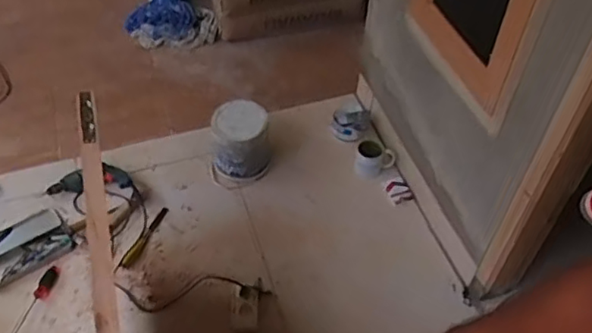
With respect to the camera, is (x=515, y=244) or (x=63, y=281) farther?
(x=63, y=281)

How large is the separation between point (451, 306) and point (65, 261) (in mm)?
1089

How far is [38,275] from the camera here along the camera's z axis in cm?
165.7

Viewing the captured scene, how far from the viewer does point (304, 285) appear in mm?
1661

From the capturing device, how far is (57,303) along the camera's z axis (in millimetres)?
1631

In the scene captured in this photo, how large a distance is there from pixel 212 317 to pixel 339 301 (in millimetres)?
346

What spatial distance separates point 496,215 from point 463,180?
163 mm

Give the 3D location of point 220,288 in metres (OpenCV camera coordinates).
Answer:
(-0.207, 0.332, 1.618)

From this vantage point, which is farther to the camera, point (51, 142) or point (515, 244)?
point (51, 142)

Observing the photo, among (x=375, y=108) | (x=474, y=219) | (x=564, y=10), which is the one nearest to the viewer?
(x=564, y=10)

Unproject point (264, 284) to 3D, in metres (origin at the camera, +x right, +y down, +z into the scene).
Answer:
(-0.086, 0.323, 1.644)

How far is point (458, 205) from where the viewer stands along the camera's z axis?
1.70 m

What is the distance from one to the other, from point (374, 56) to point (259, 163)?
0.53 meters

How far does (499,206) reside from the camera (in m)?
1.54

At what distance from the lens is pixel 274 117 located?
1935 mm

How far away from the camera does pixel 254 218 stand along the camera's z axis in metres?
1.82

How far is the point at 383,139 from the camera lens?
6.525ft

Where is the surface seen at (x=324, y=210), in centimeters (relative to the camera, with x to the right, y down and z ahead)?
(8.2, 13.4, 183.5)

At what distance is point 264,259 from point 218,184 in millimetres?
332

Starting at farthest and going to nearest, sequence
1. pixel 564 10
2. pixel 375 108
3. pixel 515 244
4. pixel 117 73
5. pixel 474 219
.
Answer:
pixel 117 73 > pixel 375 108 > pixel 474 219 > pixel 515 244 > pixel 564 10

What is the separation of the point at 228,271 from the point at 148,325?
265 millimetres

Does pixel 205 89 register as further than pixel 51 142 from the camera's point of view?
Yes

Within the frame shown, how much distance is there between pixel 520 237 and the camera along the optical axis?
1.49 m
